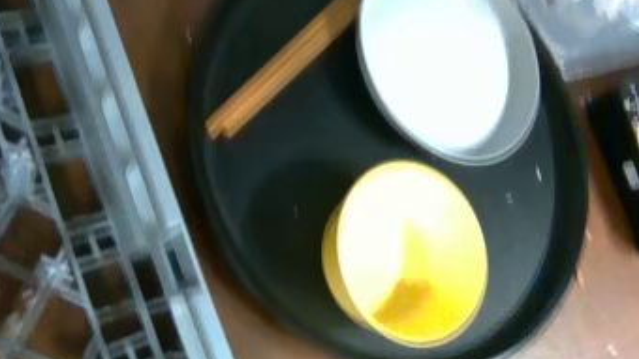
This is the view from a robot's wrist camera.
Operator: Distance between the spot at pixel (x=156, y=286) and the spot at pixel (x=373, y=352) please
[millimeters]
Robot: Estimated: 160 millimeters.
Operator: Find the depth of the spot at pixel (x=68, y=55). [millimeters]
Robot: Roughly 347 millimeters.
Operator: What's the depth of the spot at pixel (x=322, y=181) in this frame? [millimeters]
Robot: The spot at pixel (x=322, y=181) sits about 442 millimeters away.
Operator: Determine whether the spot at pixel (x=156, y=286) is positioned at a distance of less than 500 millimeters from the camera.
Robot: Yes
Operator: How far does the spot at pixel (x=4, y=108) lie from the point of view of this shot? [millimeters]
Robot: About 347 millimeters.
